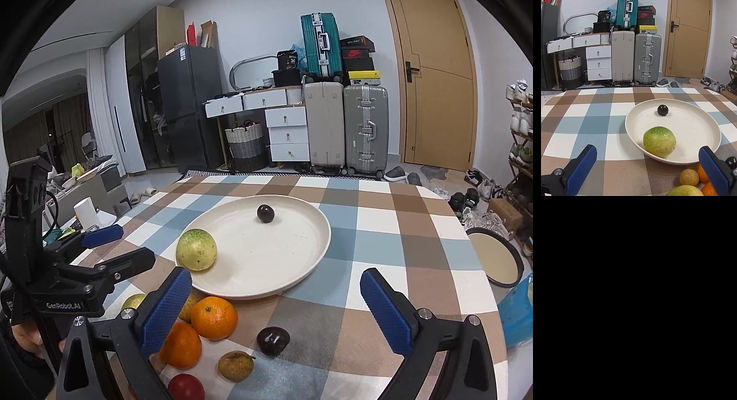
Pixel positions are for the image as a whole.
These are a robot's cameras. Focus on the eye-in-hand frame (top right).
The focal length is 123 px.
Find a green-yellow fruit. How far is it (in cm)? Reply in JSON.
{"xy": [659, 141], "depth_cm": 20.0}
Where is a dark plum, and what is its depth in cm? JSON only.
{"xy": [662, 110], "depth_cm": 33.0}
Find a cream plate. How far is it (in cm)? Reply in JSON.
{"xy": [698, 129], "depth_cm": 29.3}
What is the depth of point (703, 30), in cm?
200.2
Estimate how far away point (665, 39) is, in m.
2.058
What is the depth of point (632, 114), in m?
0.299
